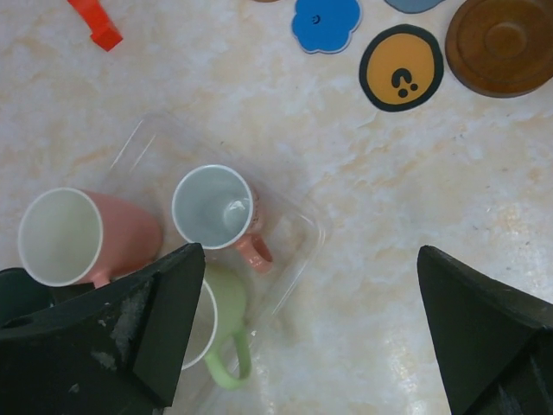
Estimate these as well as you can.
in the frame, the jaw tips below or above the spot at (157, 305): above
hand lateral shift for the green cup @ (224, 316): 6 cm to the left
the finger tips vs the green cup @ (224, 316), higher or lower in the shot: higher
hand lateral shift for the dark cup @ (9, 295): 28 cm to the left
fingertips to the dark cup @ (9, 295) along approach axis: 8 cm
